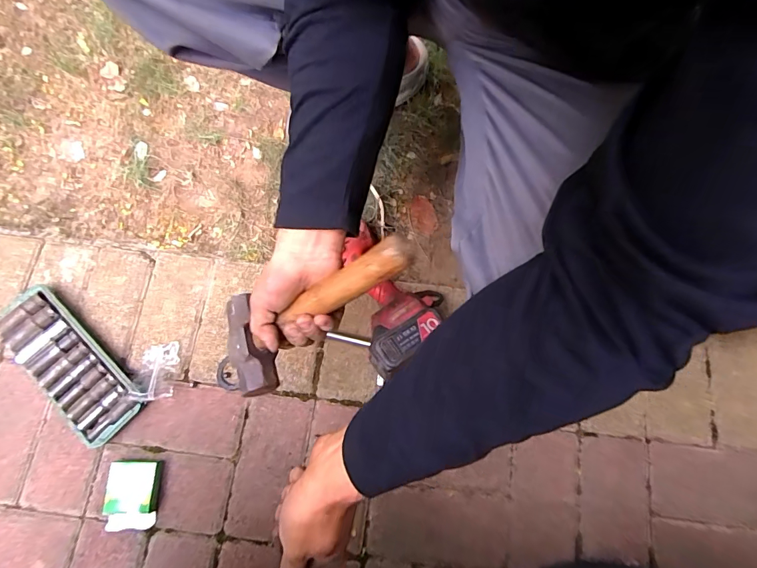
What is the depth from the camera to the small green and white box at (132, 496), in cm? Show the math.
Opposite edges: (132, 460), (132, 530)
Physical span across the view ≈ 10.0 cm
Span in pixels = 530 - 460 = 70 px
Focal length ≈ 410 px
Depth = focal length · physical span / span in pixels = 410 · 10.0 / 70 = 58.6 cm
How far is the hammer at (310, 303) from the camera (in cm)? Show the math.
Opposite edges: (228, 389), (394, 234)
Physical span across the view ≈ 23.2 cm
Span in pixels = √((394 - 228)² + (389 - 234)²) = 227 px
Depth = focal length · physical span / span in pixels = 410 · 23.2 / 227 = 41.9 cm
